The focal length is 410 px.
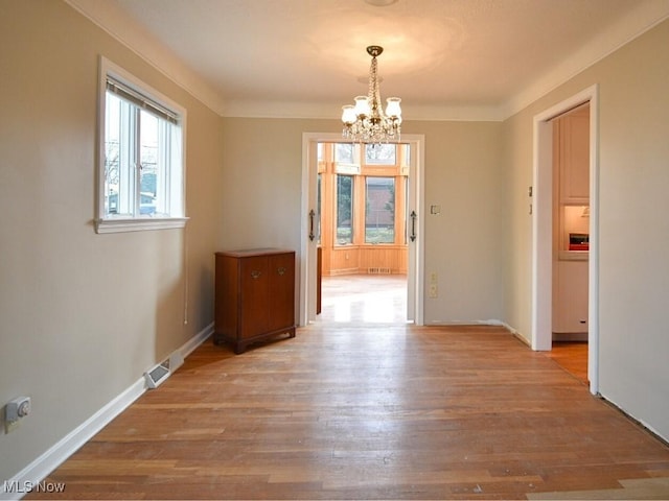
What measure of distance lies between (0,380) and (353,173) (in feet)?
27.0

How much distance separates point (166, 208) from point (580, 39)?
3271mm

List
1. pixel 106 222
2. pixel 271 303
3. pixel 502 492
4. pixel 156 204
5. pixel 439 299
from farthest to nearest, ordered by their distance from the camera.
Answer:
pixel 439 299 → pixel 271 303 → pixel 156 204 → pixel 106 222 → pixel 502 492

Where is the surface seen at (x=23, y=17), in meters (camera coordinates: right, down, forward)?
(-1.31, -0.99, 1.71)

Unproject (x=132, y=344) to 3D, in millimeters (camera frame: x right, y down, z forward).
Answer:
(-1324, 619, 2660)

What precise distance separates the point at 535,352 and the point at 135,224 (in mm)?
3470

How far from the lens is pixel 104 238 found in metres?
2.32

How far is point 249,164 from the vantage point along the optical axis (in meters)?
4.47

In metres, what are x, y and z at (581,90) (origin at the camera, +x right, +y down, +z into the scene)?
(1.80, -1.17, 2.97)

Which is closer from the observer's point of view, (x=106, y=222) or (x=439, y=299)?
(x=106, y=222)

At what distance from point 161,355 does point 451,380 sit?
7.16 ft

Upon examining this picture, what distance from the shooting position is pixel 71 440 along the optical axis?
2.04 metres

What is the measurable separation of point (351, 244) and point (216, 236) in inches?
213

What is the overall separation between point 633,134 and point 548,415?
5.81ft

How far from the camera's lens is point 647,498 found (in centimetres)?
173

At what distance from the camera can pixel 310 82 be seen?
3732 millimetres

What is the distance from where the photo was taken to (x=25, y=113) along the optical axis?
174cm

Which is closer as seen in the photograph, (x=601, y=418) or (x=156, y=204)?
(x=601, y=418)

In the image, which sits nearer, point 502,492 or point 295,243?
point 502,492

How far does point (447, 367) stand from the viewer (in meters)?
3.27

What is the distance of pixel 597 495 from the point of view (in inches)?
68.5

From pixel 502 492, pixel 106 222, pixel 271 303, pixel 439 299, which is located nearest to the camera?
pixel 502 492

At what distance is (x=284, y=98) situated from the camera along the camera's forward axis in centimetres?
424
